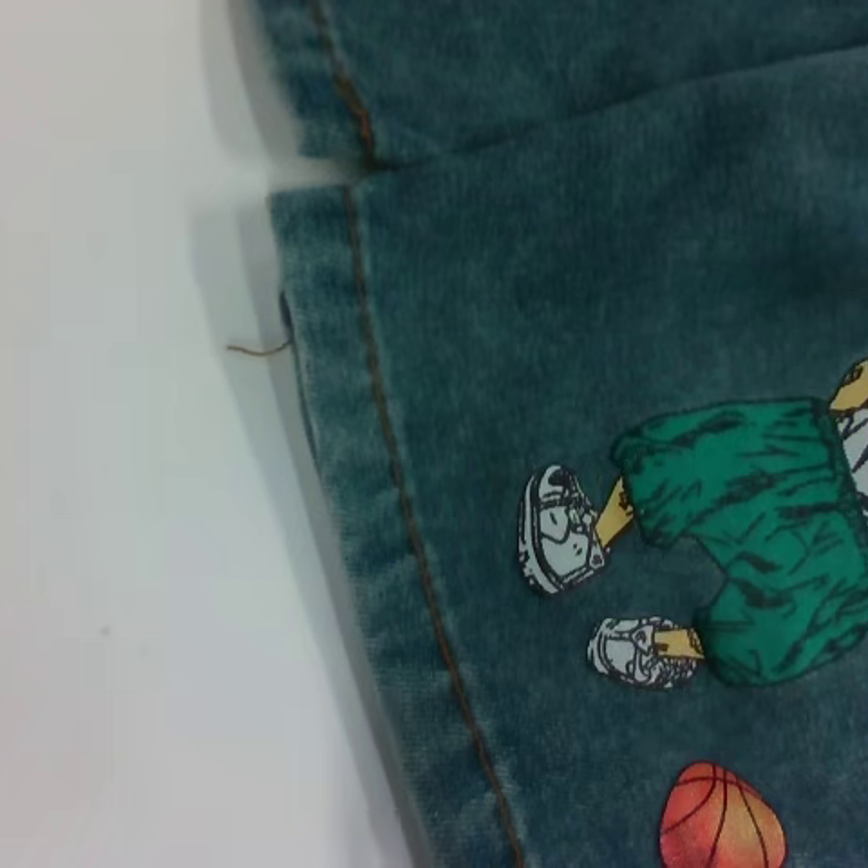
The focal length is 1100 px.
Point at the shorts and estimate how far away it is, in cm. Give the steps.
Position in the image: (749, 480)
Opposite edges: (711, 408), (811, 670)
Size in pixels = √((811 - 711)² + (670 - 408)²) = 280 px
Physical size ≈ 5.9 cm
Depth = focal length × physical size / size in pixels = 1100 × 5.9 / 280 = 23.2 cm
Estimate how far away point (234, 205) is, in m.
0.211
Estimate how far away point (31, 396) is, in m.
0.192
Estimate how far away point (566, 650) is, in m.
0.216
